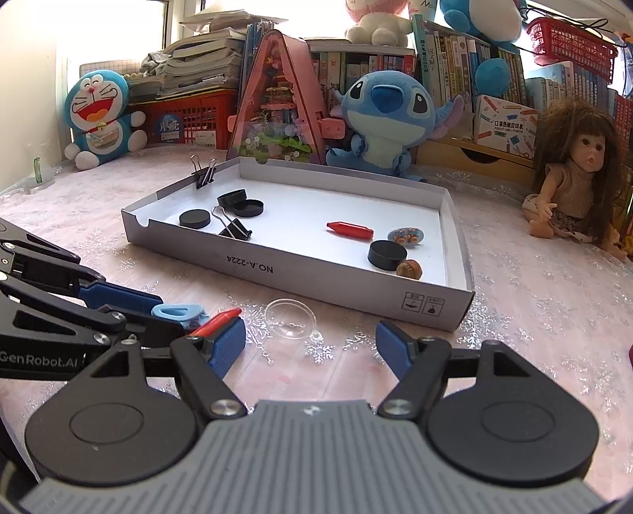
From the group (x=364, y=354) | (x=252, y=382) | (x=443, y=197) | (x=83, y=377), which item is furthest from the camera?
(x=443, y=197)

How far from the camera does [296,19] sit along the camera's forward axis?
57.3 centimetres

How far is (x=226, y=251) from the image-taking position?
0.687ft

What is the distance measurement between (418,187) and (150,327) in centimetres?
34.2

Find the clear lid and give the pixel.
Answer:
(291, 318)

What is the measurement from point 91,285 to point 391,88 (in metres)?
0.42

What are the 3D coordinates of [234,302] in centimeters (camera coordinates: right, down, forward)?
(-5.4, 3.5, 19.8)

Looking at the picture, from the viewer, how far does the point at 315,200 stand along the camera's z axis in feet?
1.20

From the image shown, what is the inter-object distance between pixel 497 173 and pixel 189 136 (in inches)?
26.12

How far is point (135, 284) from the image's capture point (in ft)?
0.67

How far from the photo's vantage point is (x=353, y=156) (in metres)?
0.44

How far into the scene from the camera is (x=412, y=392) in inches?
2.48

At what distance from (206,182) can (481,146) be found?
46.6cm

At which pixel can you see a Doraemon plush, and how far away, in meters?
[101, 115], 0.508 meters

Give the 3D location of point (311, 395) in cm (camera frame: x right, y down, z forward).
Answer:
(-0.1, 7.5, 14.1)

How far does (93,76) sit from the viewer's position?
454mm

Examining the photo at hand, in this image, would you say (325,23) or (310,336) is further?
(325,23)

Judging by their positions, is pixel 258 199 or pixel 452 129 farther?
pixel 452 129

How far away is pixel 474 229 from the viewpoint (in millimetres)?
327
